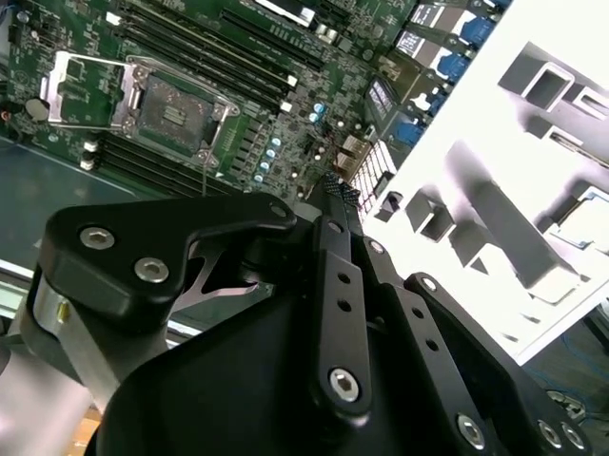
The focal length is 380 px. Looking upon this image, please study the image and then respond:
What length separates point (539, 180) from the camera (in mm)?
376

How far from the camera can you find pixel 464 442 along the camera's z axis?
6.2 cm

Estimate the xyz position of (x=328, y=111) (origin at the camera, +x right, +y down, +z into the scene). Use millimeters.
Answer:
(23, -101, 333)

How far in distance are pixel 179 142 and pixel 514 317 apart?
45.6 centimetres

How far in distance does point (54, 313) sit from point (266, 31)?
28.6cm

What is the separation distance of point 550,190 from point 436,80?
251mm

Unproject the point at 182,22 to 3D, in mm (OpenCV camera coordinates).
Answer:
(-96, -163, 299)

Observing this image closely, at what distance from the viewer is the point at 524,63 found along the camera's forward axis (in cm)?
30.6

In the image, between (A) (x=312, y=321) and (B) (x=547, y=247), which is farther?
(B) (x=547, y=247)

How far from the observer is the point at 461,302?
47.3 cm

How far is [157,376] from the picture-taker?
0.058 meters

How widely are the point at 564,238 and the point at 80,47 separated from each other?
0.498m

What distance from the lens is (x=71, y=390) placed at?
396 mm

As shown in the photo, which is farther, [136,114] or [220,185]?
[220,185]

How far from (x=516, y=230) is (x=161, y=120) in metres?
0.325

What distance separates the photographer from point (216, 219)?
0.096m

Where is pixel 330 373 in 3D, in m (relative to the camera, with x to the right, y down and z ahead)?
(0.005, 0.025, 0.065)

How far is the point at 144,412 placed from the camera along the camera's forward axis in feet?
0.173

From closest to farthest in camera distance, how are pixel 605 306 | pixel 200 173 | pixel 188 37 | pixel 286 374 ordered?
pixel 286 374, pixel 188 37, pixel 200 173, pixel 605 306

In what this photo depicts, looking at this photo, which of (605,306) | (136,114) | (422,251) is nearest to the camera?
(136,114)

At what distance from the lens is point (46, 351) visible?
0.082m

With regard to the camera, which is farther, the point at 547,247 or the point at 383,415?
the point at 547,247

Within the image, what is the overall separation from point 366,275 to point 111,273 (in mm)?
70
